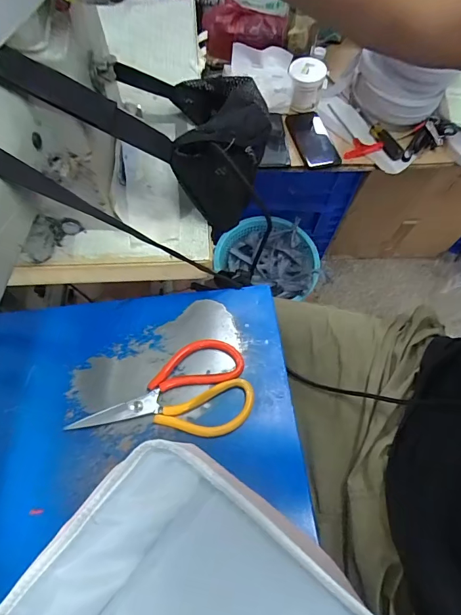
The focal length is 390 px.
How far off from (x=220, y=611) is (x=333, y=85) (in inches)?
38.41

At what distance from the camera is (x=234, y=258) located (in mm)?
1063

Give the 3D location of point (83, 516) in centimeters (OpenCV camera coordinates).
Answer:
(-13.7, 19.5, 36.1)

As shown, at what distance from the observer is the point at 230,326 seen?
466mm

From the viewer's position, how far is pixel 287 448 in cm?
42.3

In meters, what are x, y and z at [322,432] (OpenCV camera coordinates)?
(0.120, 0.164, 0.511)

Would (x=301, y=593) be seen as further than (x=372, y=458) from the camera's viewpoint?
No

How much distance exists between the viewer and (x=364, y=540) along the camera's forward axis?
0.419m

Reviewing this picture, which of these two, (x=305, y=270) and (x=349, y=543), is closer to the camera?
(x=349, y=543)

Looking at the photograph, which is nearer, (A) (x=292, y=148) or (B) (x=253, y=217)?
(A) (x=292, y=148)

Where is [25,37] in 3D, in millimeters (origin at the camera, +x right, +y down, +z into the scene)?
(-150, -198, 284)

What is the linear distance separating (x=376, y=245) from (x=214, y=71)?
700 mm

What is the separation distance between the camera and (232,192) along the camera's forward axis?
0.435 meters

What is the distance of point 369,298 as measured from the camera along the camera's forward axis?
4.049 feet

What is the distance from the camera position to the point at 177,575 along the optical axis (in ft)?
1.139

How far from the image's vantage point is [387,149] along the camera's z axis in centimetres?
81.7

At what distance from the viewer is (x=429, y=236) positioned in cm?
118.0

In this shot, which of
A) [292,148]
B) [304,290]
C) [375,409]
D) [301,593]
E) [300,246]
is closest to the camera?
[301,593]

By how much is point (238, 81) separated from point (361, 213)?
2.253ft

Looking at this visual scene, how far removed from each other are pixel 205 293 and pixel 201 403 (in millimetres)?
134

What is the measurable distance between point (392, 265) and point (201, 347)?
3.374ft

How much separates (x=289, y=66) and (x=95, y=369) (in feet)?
2.417

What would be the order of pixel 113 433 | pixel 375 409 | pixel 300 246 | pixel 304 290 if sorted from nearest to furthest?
pixel 113 433, pixel 375 409, pixel 304 290, pixel 300 246
